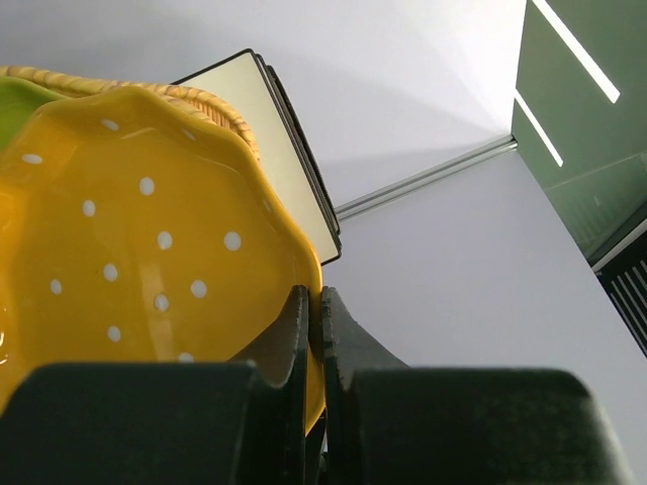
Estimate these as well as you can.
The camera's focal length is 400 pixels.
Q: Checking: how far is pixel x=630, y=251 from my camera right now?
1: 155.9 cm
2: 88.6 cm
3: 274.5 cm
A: 3
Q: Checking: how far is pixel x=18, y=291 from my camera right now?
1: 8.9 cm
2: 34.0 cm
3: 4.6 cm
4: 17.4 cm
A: 4
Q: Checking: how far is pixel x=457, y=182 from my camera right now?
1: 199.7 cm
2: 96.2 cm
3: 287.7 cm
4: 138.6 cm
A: 2
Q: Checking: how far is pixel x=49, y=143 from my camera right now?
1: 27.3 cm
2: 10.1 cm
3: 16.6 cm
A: 3
